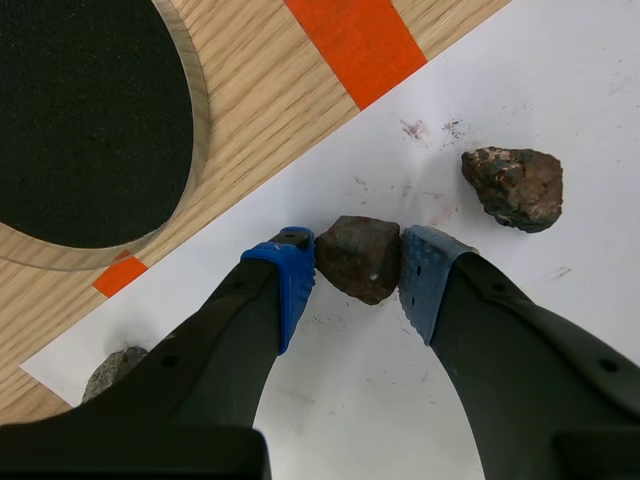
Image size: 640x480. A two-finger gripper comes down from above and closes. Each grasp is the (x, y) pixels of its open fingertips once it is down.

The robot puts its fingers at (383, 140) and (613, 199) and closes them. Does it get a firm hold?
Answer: Yes

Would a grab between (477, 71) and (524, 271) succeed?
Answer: Yes

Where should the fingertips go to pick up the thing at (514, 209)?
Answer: [[447, 236], [564, 106]]

